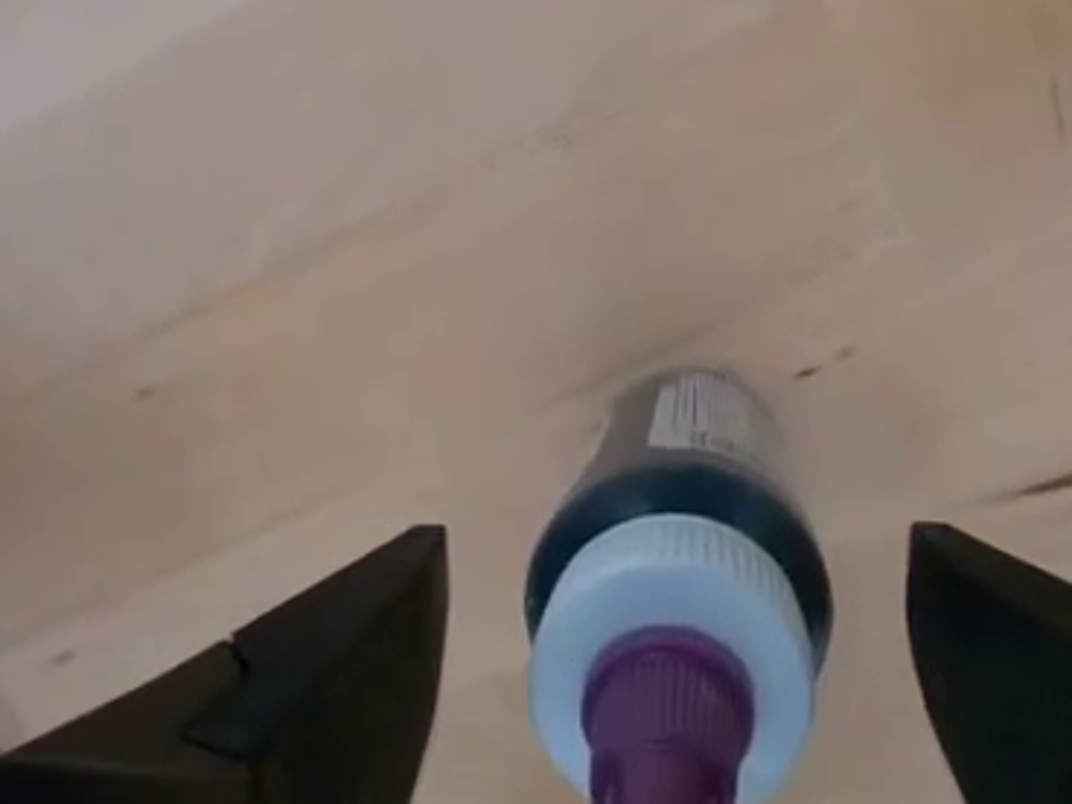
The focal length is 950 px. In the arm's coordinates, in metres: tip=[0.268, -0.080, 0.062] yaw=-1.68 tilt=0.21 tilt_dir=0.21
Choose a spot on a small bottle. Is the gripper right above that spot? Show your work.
Small bottle: at (677, 584)
Going straight down, the gripper lands at: (646, 565)
Gap right in the picture: about 0.002 m
Gap up in the picture: about 0.006 m, ignoring height (the point only appears below the landing spot because of the viewpoint)
Picture right, in the arm's axes = (cos(yaw), sin(yaw)) = (cos(-1.68), sin(-1.68)) = (-0.109, -0.994)
Picture up, in the arm's axes = (-sin(yaw), cos(yaw)) = (0.994, -0.109)
Move = gap right * picture right + gap up * picture up = 0.002 * (-0.109, -0.994) + 0.006 * (0.994, -0.109) = (0.006, -0.003) m
New position = tip + move = (0.268, -0.080) + (0.006, -0.003) = (0.274, -0.083) m
Length of the move = sqrt(0.006^2 + (-0.003)^2) = 0.007 m
Lined up (within 0.02 m)? 0.007 < 0.02, so yes
